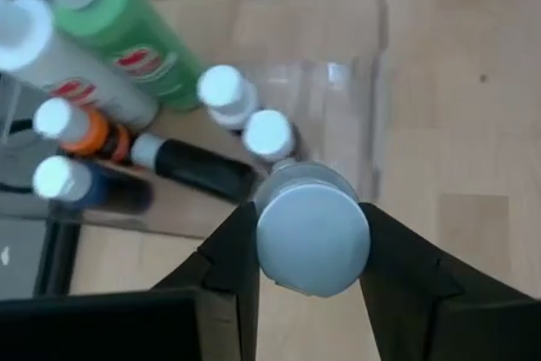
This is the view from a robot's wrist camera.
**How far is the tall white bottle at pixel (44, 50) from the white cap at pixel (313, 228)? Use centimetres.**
19.5 centimetres

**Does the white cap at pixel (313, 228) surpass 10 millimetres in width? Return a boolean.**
true

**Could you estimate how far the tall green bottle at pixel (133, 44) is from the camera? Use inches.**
8.9 inches

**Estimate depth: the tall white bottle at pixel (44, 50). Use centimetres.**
20.8 centimetres

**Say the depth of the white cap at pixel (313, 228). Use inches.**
3.3 inches

